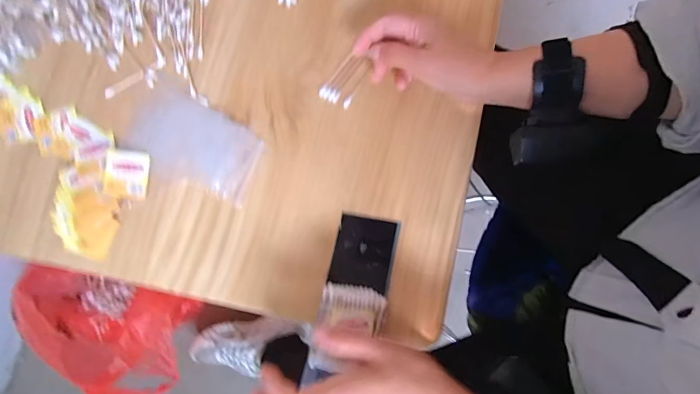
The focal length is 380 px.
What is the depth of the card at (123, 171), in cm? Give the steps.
Edges: (125, 150), (125, 198)
Real size ≈ 4.8 cm
Size in the image = 198 − 150 = 48 px
Depth = focal length × real size / size in the image = 380 × 4.8 / 48 = 38.0 cm
